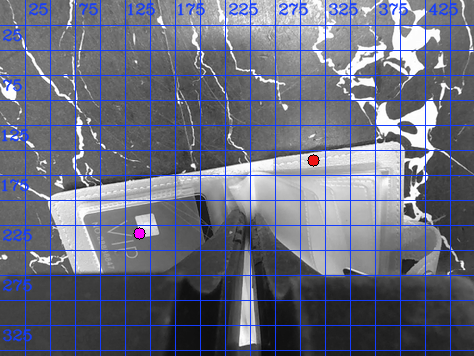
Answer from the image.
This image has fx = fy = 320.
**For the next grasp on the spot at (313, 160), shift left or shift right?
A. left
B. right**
B

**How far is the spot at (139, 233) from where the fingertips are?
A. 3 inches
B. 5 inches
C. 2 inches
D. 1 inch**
C

